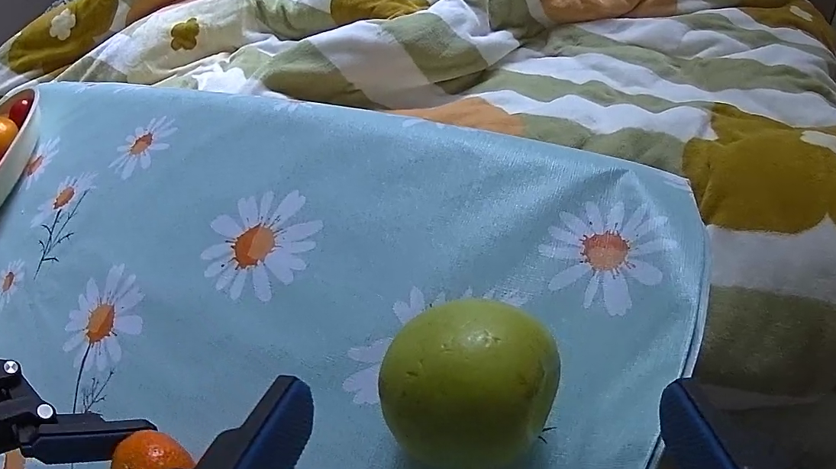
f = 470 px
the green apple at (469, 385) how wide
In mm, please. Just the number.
46

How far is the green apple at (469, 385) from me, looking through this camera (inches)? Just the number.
4.4

